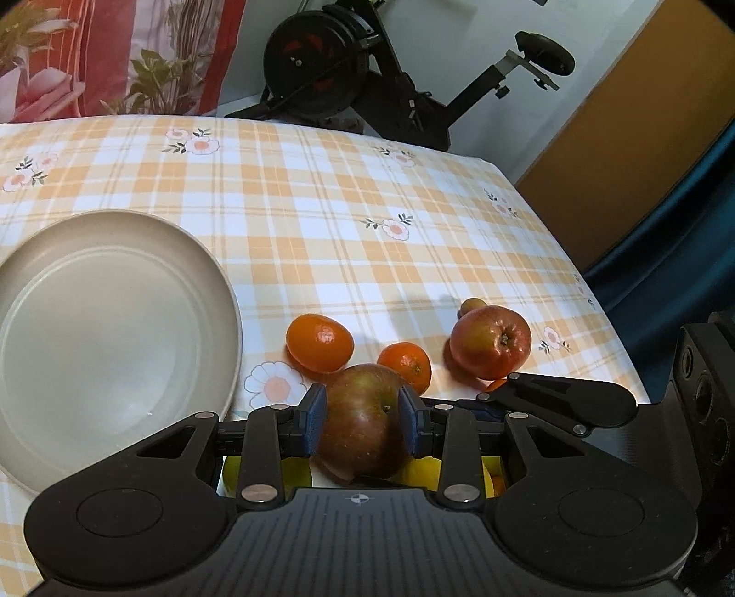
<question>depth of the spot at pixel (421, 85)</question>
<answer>approximately 1199mm</answer>
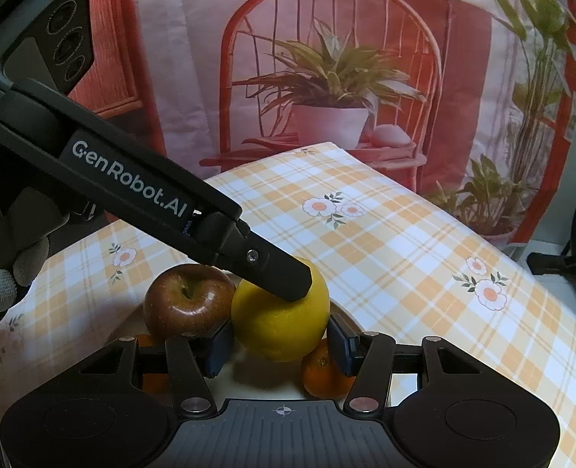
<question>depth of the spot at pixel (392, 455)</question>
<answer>approximately 38mm</answer>
